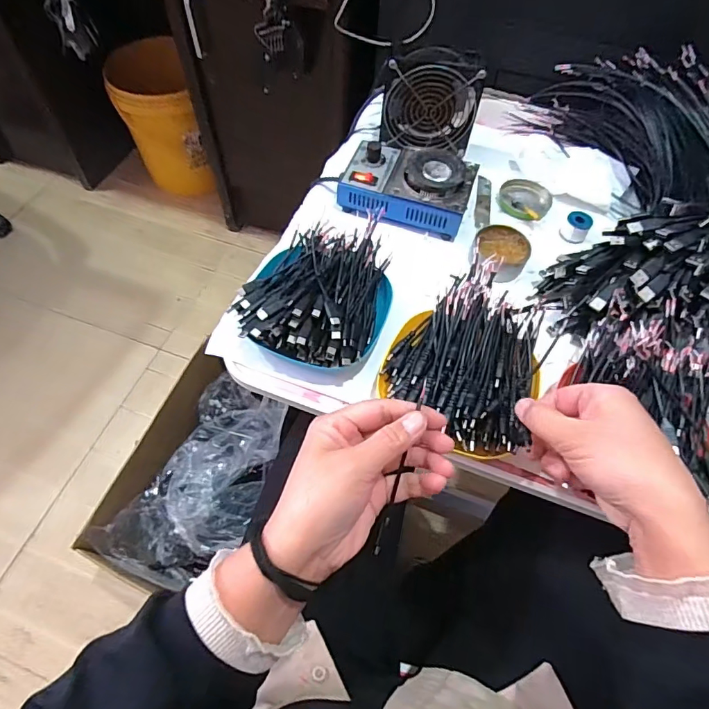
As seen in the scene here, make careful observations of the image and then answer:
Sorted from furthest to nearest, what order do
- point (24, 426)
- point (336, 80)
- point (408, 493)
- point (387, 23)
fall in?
point (24, 426), point (336, 80), point (387, 23), point (408, 493)

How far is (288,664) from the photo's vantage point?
0.38 metres

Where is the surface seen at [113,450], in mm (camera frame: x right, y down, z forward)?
(-495, 197, 961)

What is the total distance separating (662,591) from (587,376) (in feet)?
0.65

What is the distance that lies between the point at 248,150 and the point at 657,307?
0.90m

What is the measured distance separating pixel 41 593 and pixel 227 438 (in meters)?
0.49

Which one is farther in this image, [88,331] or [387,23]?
[88,331]

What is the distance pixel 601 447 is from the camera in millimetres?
288

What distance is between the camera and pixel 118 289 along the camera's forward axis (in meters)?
1.15

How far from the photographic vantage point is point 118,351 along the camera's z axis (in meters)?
1.05

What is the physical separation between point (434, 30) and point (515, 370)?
1.799ft

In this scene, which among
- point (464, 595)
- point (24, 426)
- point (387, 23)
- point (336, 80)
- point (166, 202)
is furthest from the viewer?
point (166, 202)

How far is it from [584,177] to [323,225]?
1.168 feet

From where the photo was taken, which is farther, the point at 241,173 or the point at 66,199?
the point at 66,199

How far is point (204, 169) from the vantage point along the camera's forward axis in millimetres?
1256

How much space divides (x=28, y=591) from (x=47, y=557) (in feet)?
0.18

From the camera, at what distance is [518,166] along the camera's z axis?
24.64 inches

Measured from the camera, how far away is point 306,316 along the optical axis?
16.69 inches

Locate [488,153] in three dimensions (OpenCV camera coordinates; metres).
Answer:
(0.185, -0.278, 0.647)

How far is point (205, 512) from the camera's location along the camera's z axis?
55.8 centimetres

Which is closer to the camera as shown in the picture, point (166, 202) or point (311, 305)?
point (311, 305)

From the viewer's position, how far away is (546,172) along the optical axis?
612 mm

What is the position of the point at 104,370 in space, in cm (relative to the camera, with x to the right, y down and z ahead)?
(-55.4, 3.6, 103.6)
